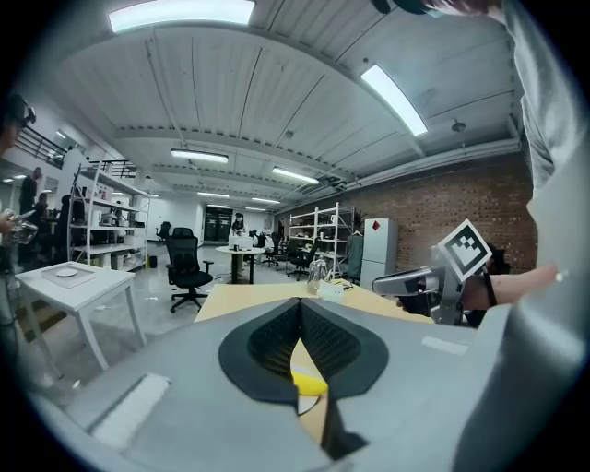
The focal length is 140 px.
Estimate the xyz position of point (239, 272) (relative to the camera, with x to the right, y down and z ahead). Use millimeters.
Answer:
(-1348, 957, 3033)

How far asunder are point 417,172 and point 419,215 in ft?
2.918

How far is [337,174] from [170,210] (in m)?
5.923

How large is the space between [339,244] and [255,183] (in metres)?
3.177

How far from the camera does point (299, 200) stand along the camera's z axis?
544.7cm

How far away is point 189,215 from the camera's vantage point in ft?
14.840

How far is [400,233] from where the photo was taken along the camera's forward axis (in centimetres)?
254.9

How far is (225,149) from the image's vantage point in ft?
8.467

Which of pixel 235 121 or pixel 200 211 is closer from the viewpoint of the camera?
pixel 235 121

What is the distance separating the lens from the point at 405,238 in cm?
246.0

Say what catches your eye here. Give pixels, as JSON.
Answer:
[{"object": "cob", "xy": [309, 377]}]

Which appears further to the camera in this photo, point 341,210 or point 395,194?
point 341,210

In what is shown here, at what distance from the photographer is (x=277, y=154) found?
2590 mm

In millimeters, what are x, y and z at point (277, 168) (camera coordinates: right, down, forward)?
(-434, -1369, 2837)

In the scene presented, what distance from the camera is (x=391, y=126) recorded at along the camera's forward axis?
1.624 metres

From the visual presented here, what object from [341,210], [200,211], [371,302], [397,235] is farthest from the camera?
[200,211]

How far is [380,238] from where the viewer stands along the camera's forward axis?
239.0 cm

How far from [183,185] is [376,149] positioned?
6.031 meters
